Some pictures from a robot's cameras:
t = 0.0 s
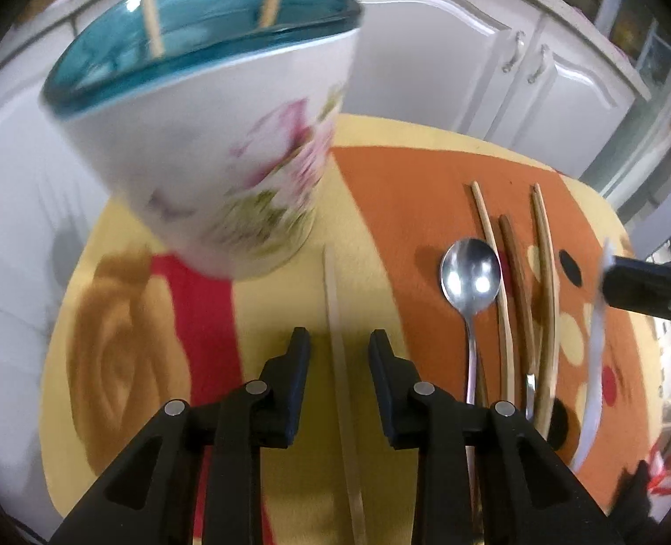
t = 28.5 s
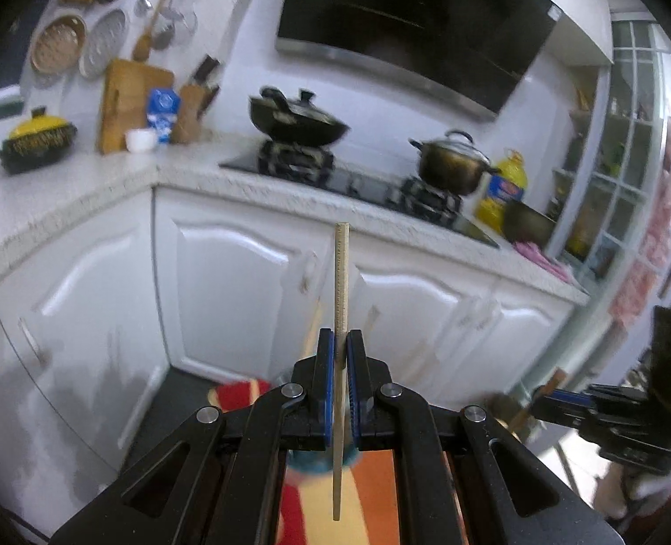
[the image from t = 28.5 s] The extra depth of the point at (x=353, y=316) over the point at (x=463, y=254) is 11.7 centimeters.
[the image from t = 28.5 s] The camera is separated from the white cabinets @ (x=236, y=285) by 64.5 centimeters.
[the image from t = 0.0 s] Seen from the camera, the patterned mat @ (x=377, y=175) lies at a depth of 17.6 centimeters.
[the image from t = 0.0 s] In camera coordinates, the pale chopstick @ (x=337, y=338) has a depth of 12.3 centimeters.
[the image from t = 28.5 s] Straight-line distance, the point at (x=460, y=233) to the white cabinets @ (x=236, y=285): 58.1 centimeters.
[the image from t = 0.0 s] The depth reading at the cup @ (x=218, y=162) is 5.9 centimeters.
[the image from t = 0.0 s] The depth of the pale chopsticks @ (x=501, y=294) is 13.5 centimeters.
